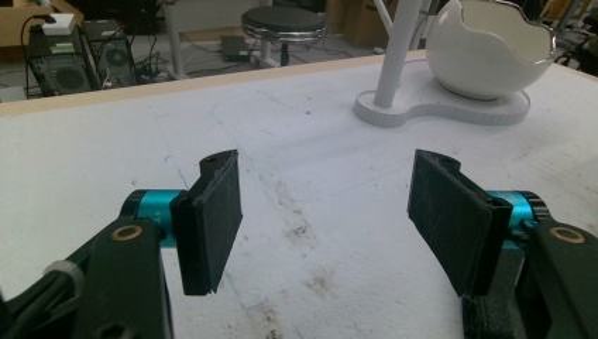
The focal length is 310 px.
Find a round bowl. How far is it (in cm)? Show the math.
Position in the image: (491, 50)
Endpoints: (428, 50), (553, 50)
Apparent span = 553 - 428 = 125 px
Real span ≈ 13.6 cm
Distance = focal length × real span / apparent span = 310 × 13.6 / 125 = 33.7 cm
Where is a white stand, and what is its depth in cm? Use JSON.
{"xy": [425, 100], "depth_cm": 35.0}
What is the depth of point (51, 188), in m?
0.212
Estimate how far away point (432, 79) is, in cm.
40.5
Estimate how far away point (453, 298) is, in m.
0.175
